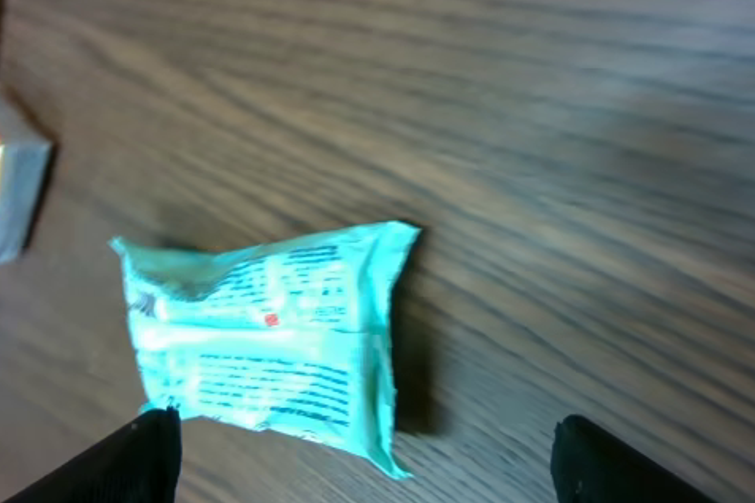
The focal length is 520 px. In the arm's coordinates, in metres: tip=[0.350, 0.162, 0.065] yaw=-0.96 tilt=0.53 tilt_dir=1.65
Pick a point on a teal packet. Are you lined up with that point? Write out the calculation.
Teal packet: at (262, 318)
Where the gripper would land: (477, 326)
Offset right in the picture: about -0.065 m
Offset up in the picture: about 0.000 m
Picture right, in the arm's axes = (cos(yaw), sin(yaw)) = (cos(-0.96), sin(-0.96)) = (0.574, -0.819)
Picture up, in the arm's axes = (-sin(yaw), cos(yaw)) = (0.819, 0.574)
Move = offset right * picture right + offset up * picture up = -0.065 * (0.574, -0.819) + 0.000 * (0.819, 0.574) = (-0.037, 0.053) m
New position = tip + move = (0.350, 0.162) + (-0.037, 0.053) = (0.313, 0.215) m
Length of the move = sqrt((-0.037)^2 + 0.053^2) = 0.065 m
Lined up (within 0.02 m)? 0.065 >= 0.02, so no
